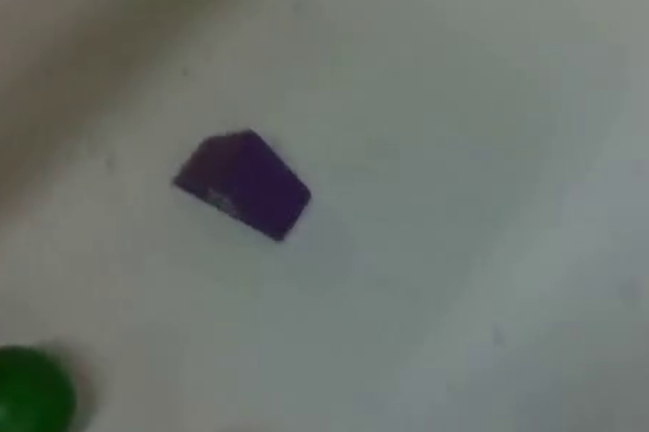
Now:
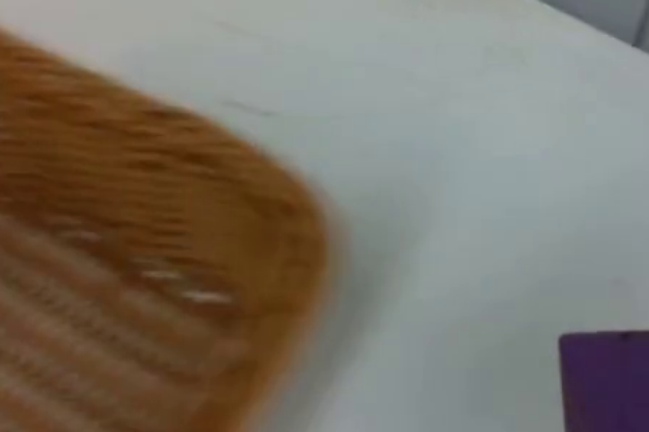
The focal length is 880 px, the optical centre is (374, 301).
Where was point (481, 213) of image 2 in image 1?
[506, 63]
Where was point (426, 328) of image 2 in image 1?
[410, 159]
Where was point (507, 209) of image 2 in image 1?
[536, 67]
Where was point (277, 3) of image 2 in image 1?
out of view
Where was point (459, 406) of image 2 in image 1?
[421, 246]
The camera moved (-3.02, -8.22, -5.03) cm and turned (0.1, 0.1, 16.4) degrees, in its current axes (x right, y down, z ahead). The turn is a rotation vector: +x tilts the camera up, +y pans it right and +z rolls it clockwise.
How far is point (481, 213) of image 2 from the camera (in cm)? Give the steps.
In image 1: (506, 63)
Lens distortion: small
Corrected for the turn = (506, 63) rotated by (-0.1, -0.1, -16.4) degrees = (432, 37)
Shift in y = 37 − 213 = -176 px
Pixels from centre = 37 − 301 = -264 px
Depth = (focal length × move down − pixels from centre × move ahead) / shift = (880 × (-8.22) − (-264) × (-5.03)) / (-176) = (-7233.6 − 1327.92) / (-176) = -8561.52 / (-176) = 48.6 cm
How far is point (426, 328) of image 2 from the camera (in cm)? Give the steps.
In image 1: (410, 159)
Lens distortion: small
Corrected for the turn = (410, 159) rotated by (-0.1, -0.1, -16.4) degrees = (367, 156)
Shift in y = 156 − 328 = -172 px
Pixels from centre = 156 − 301 = -145 px
Depth = (focal length × move down − pixels from centre × move ahead) / shift = (880 × (-8.22) − (-145) × (-5.03)) / (-172) = (-7233.6 − 729.35) / (-172) = -7962.95 / (-172) = 46.3 cm
